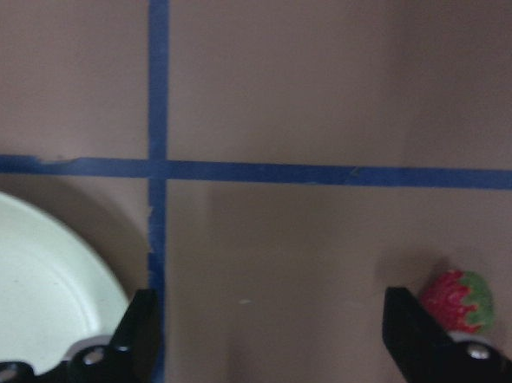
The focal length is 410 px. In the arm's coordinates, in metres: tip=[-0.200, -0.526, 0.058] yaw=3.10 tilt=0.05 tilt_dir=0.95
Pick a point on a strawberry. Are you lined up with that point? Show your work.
Strawberry: at (458, 299)
Spot straight below the gripper: (268, 251)
Gap right in the picture ≈ 0.090 m
Gap up in the picture ≈ -0.015 m
Picture right, in the arm's axes = (cos(yaw), sin(yaw)) = (cos(3.10), sin(3.10)) = (-0.999, 0.042)
Picture up, in the arm's axes = (-sin(yaw), cos(yaw)) = (-0.042, -0.999)
Move = gap right * picture right + gap up * picture up = 0.090 * (-0.999, 0.042) + (-0.015) * (-0.042, -0.999) = (-0.089, 0.019) m
New position = tip + move = (-0.200, -0.526) + (-0.089, 0.019) = (-0.289, -0.507) m
Length of the move = sqrt((-0.089)^2 + 0.019^2) = 0.091 m
Lined up (within 0.02 m)? 0.091 >= 0.02, so no
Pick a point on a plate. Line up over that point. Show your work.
Plate: at (36, 292)
Spot straight below the gripper: (268, 251)
Gap right in the picture ≈ -0.126 m
Gap up in the picture ≈ -0.021 m
Picture right, in the arm's axes = (cos(yaw), sin(yaw)) = (cos(3.10), sin(3.10)) = (-0.999, 0.042)
Picture up, in the arm's axes = (-sin(yaw), cos(yaw)) = (-0.042, -0.999)
Move = gap right * picture right + gap up * picture up = -0.126 * (-0.999, 0.042) + (-0.021) * (-0.042, -0.999) = (0.127, 0.016) m
New position = tip + move = (-0.200, -0.526) + (0.127, 0.016) = (-0.073, -0.510) m
Length of the move = sqrt(0.127^2 + 0.016^2) = 0.128 m
Already lined up (within 0.02 m)? 0.128 >= 0.02, so no
